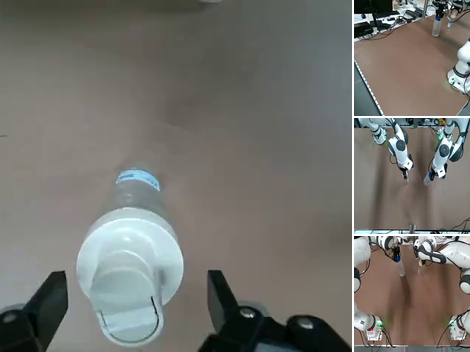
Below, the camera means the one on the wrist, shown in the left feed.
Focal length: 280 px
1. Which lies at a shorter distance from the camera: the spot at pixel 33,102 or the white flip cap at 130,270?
white flip cap at 130,270
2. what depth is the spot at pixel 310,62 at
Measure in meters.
0.365
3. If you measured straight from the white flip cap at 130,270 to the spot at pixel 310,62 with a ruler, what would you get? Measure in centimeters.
35.8
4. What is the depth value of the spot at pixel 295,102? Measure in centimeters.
37.2
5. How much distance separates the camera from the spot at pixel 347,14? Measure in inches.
14.1
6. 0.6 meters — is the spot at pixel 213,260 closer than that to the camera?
Yes.
